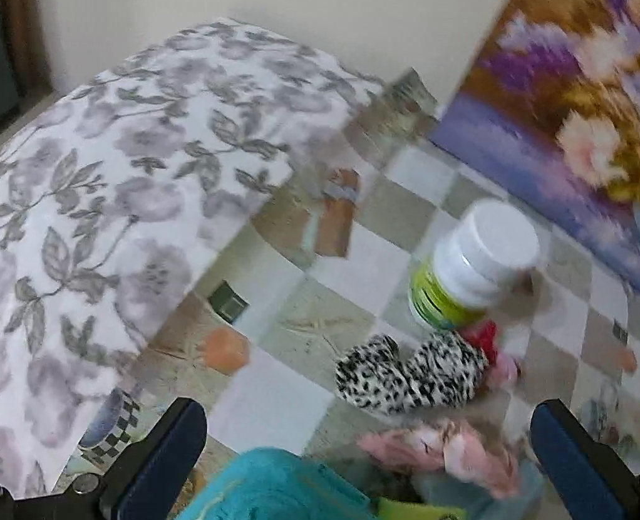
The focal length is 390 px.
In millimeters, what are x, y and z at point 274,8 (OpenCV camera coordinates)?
(-76, -363, 467)

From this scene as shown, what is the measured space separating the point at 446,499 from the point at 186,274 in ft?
0.749

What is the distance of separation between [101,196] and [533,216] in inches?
16.73

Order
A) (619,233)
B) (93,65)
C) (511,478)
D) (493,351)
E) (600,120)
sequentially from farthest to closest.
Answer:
(93,65) → (619,233) → (600,120) → (493,351) → (511,478)

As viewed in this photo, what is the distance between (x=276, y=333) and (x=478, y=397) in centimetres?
15.4

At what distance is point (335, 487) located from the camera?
0.139 m

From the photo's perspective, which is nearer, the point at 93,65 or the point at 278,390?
the point at 278,390

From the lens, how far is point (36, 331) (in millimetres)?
223

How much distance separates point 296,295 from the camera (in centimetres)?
27.1

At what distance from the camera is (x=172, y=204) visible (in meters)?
0.299

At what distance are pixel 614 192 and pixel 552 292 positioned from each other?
0.446ft

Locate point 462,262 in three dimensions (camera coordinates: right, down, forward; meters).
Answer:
(0.083, 0.001, 0.213)

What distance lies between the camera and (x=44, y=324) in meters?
0.227

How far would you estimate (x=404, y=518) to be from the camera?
0.158m

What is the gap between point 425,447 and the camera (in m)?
0.192

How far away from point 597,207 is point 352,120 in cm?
27.3

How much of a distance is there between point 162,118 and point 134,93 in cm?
6.7

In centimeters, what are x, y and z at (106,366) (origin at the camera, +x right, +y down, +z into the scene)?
(-14.6, 6.7, 22.2)

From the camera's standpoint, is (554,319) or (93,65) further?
(93,65)

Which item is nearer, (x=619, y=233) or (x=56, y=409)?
(x=56, y=409)

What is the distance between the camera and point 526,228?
208mm

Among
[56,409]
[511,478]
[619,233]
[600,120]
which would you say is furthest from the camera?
[619,233]

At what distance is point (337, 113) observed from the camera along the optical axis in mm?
394
